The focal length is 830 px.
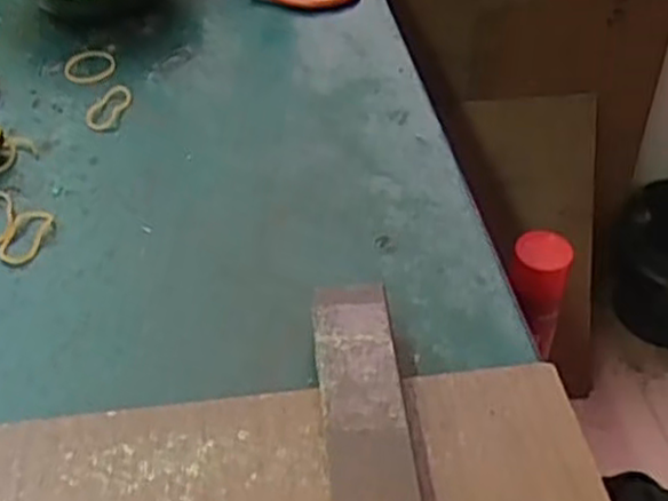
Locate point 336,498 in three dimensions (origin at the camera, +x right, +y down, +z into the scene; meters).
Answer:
(0.001, 0.082, 0.283)

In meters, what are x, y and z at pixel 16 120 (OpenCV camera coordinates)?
(-0.181, -0.074, 0.460)

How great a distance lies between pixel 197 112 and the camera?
461 millimetres

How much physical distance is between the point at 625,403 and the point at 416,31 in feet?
1.83

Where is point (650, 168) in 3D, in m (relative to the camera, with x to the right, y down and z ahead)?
(0.393, -0.103, 1.068)

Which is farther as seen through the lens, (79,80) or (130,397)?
(79,80)

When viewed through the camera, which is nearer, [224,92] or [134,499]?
[134,499]

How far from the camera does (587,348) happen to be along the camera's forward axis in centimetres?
115.3

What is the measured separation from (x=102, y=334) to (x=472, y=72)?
0.66m

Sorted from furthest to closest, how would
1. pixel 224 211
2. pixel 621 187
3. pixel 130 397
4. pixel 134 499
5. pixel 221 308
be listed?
pixel 621 187
pixel 224 211
pixel 221 308
pixel 130 397
pixel 134 499

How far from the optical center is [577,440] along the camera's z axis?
0.32 metres

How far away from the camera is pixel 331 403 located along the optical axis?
30.7 cm

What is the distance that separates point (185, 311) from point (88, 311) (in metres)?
0.04

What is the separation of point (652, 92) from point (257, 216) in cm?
71.3

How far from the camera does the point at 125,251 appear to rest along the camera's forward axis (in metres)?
0.39

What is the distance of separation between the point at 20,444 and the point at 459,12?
66.5 cm

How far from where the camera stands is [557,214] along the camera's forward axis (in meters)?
1.07

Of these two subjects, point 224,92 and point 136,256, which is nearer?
point 136,256

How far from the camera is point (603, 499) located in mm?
301

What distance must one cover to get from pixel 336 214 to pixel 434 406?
0.12 m

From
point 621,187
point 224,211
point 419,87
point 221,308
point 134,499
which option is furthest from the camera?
point 621,187

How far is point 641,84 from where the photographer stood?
37.69 inches

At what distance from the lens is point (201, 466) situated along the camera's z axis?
307mm
